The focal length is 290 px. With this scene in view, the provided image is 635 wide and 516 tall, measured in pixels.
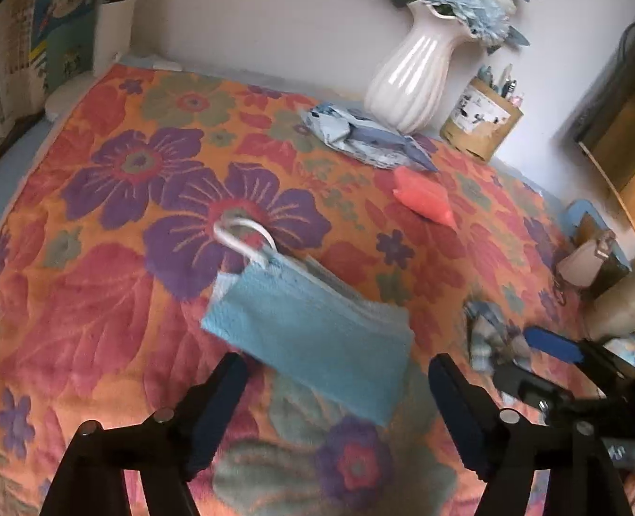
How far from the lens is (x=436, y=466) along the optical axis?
115 millimetres

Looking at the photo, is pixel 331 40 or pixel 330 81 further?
pixel 330 81

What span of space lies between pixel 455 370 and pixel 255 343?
7.6 cm

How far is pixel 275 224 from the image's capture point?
0.584 feet

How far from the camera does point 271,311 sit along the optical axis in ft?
0.40

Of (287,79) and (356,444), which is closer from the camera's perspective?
(356,444)

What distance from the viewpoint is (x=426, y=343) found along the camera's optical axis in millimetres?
162

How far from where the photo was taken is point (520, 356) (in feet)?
0.52

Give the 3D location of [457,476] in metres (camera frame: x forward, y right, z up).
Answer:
(0.113, 0.077, -0.120)

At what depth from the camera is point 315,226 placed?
0.615ft

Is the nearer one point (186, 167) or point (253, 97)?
point (186, 167)

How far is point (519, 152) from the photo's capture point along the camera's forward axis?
47.8 centimetres

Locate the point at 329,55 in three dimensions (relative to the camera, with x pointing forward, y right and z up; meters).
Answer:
(0.330, 0.012, 0.280)

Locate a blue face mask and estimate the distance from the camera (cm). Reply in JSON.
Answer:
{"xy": [312, 330], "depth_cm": 12.3}

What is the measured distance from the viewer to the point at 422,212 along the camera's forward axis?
228mm

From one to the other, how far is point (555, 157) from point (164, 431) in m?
0.78

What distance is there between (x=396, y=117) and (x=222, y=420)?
1.037 ft

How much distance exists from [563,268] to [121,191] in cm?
45.8
